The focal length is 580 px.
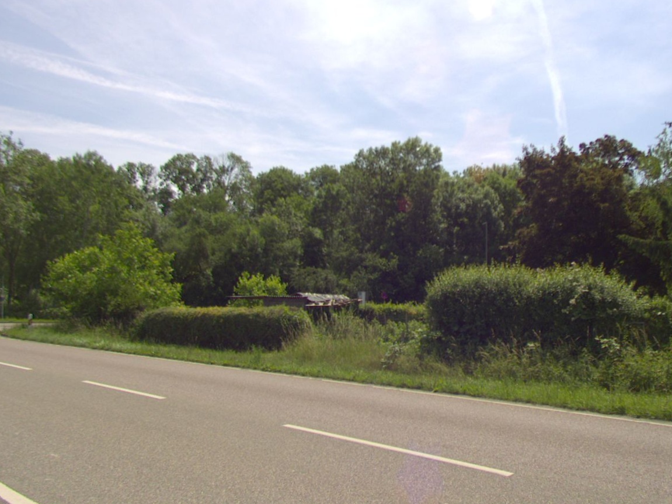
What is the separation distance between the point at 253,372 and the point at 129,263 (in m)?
17.7

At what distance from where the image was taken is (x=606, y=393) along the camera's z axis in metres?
9.45

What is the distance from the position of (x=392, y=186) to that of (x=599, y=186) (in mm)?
40377

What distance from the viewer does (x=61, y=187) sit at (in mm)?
56966

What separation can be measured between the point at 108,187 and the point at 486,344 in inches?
1966

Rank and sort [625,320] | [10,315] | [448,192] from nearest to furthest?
[625,320]
[10,315]
[448,192]

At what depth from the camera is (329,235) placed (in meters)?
72.5

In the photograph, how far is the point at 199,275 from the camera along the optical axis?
215ft

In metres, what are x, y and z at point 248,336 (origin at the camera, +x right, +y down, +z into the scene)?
(-2.88, 2.75, 19.62)

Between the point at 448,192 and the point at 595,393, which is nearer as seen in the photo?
the point at 595,393

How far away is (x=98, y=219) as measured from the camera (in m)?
55.0

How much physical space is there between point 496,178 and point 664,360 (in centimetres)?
5478

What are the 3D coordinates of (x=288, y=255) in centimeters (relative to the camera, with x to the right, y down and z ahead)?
(-493, 38, 6349)

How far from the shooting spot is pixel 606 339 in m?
10.9

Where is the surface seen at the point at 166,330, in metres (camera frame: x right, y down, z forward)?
(-6.65, 3.06, 23.60)

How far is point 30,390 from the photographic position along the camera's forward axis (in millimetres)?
10150

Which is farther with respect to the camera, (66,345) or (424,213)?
(424,213)

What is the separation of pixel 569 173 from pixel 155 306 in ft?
86.1

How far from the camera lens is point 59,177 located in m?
54.5

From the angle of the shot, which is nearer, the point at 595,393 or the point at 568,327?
the point at 595,393

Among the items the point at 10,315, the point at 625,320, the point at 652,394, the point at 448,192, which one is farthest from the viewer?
the point at 448,192

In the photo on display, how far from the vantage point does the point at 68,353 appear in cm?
1926

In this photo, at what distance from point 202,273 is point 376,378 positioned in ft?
184
